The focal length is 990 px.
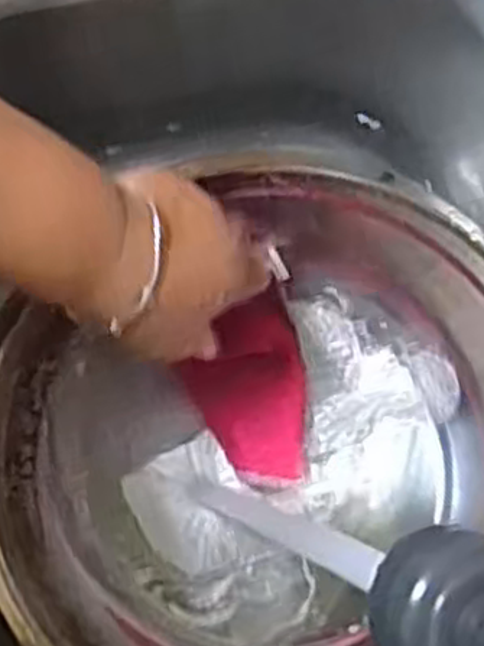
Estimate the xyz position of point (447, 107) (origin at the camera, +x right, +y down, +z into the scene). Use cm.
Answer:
(11.7, -12.4, 57.3)

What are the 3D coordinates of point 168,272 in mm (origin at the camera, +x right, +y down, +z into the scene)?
(-32, -22, 431)

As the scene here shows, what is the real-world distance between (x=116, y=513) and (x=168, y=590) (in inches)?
1.96

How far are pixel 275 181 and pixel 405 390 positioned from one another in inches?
5.63

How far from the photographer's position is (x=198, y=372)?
57.1 centimetres

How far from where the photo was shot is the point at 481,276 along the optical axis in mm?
529

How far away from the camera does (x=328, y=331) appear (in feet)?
1.924

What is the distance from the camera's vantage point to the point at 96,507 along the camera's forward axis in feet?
1.799

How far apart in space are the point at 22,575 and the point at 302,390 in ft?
0.604

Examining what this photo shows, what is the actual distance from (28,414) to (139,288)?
0.461ft

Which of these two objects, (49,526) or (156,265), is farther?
(49,526)

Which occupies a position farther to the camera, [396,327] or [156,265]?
[396,327]

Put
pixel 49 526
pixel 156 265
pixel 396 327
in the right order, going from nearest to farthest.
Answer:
pixel 156 265 < pixel 49 526 < pixel 396 327

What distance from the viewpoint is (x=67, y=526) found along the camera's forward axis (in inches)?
20.93

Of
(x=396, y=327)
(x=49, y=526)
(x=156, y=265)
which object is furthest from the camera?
(x=396, y=327)

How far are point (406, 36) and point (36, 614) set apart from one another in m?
0.368

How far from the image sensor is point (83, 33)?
60.2 cm

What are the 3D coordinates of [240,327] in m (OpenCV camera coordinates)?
(-0.001, 0.002, 0.570)

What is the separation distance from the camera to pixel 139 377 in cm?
56.9

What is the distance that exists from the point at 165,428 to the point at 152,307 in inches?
6.14

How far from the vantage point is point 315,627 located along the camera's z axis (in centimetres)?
55.0

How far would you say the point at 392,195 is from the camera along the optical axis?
53.4cm
